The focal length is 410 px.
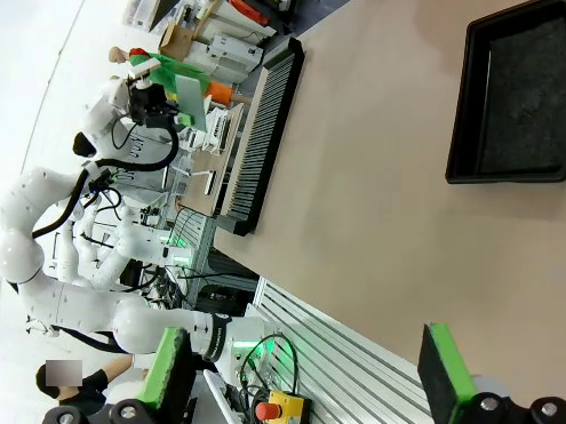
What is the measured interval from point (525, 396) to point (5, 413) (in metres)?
4.166

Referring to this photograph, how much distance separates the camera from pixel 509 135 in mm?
341

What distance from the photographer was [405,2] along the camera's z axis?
58.8cm

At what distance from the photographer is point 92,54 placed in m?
4.836

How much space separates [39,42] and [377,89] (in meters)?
5.519

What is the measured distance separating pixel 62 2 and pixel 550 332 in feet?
19.888

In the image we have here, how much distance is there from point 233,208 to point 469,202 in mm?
703

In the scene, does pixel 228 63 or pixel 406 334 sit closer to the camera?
pixel 406 334

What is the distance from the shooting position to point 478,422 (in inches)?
3.36

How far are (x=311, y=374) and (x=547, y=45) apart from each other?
29.48 inches

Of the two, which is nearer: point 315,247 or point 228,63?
point 315,247

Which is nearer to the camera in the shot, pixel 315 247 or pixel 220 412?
pixel 315 247

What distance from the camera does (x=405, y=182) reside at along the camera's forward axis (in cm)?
49.4

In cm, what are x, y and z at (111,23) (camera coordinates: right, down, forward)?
(-235.0, -257.5, 488.8)

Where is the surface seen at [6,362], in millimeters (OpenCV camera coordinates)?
(-3134, 1682, 3685)

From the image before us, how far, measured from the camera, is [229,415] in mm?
1035

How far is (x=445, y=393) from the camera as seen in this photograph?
10.4 centimetres

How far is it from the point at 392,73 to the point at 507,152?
284mm

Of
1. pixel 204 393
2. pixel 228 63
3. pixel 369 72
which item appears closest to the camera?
pixel 369 72

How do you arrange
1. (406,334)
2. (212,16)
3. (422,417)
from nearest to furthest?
1. (406,334)
2. (422,417)
3. (212,16)

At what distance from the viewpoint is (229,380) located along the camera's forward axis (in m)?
1.024

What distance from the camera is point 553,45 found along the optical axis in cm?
30.6

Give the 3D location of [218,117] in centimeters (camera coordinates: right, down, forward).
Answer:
(-38.3, -56.6, 239.7)
